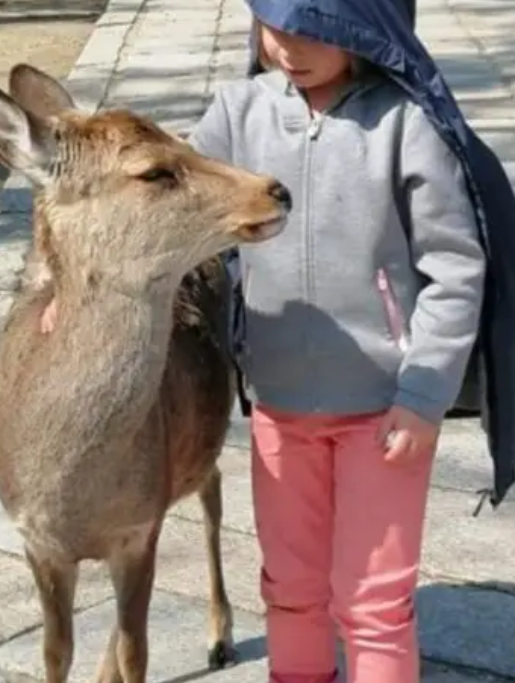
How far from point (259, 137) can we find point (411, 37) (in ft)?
0.88

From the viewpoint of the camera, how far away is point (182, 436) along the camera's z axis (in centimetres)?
319

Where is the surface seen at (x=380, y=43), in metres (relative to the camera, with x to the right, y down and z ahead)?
(0.17, -0.41, 2.83)

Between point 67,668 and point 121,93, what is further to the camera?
point 121,93

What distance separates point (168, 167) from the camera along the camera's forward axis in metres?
2.82

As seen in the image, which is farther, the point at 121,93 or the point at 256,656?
the point at 121,93

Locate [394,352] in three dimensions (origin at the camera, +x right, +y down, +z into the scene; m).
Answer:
(0.20, 0.02, 2.96)

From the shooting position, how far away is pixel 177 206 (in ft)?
9.24

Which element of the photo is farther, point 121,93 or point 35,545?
point 121,93

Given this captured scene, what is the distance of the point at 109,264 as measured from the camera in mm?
2897

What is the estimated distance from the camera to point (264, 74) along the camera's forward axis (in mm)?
3051

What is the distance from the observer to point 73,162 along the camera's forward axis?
286cm

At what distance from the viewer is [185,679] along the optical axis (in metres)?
3.70

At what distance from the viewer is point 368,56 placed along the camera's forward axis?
2833mm

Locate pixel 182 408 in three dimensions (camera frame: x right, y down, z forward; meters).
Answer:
(-0.12, 0.10, 3.19)

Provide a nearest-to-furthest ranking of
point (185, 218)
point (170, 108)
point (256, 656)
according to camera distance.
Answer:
point (185, 218) < point (256, 656) < point (170, 108)

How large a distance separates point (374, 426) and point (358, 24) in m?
0.59

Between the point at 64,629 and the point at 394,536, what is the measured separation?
0.54m

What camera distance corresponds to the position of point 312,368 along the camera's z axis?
2.99m

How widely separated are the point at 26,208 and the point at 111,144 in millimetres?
4395

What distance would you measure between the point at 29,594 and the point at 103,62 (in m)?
6.18

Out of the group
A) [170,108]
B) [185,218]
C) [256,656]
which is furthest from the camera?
[170,108]

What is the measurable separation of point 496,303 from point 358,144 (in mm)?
307
